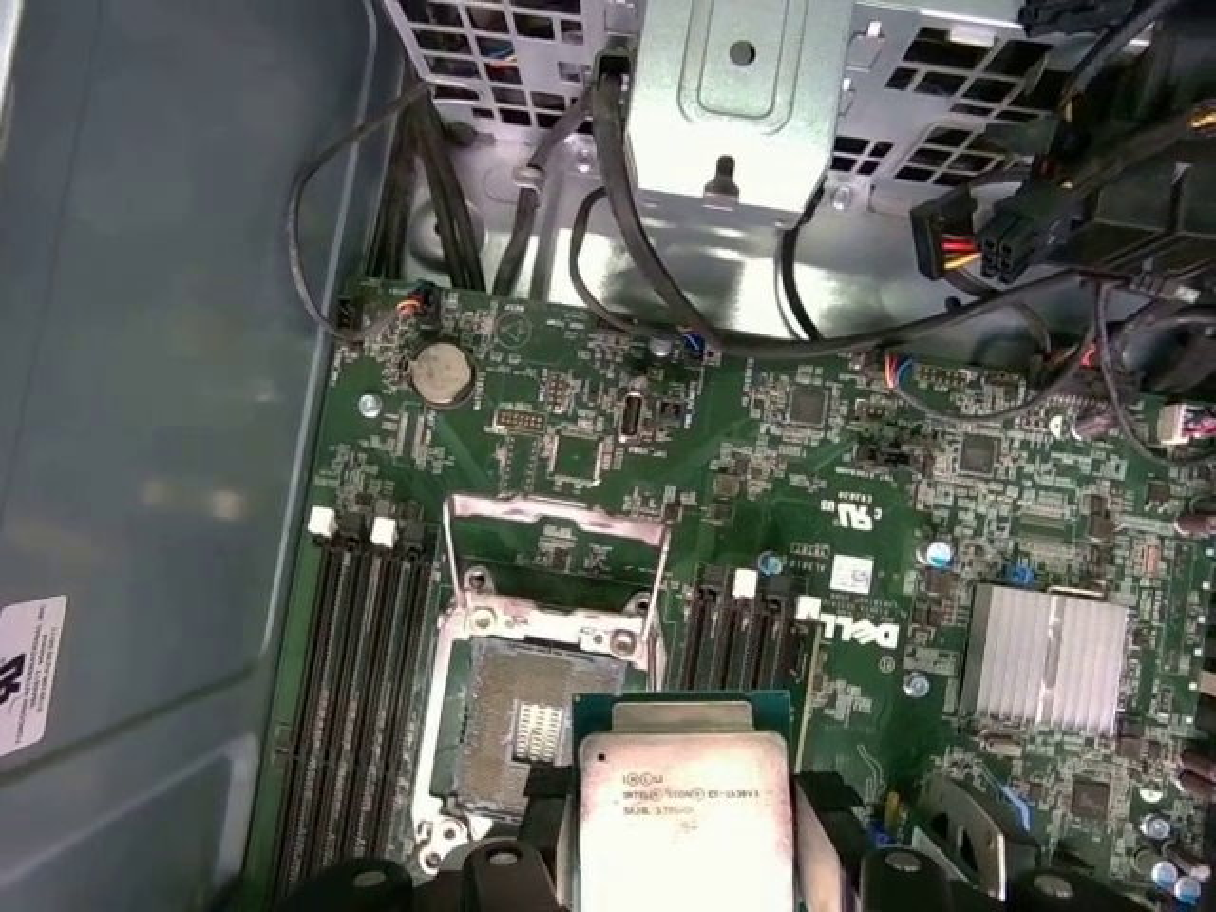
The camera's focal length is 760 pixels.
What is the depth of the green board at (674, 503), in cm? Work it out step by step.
Physical size ≈ 30.4 cm
Opposite edges: (327, 392), (1197, 671)
Size in pixels = √((1197 − 327)² + (671 − 392)²) = 914 px
Depth = focal length × physical size ÷ size in pixels = 760 × 30.4 ÷ 914 = 25.3 cm
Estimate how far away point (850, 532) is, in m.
0.250
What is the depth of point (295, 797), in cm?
24.9
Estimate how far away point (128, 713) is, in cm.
17.9
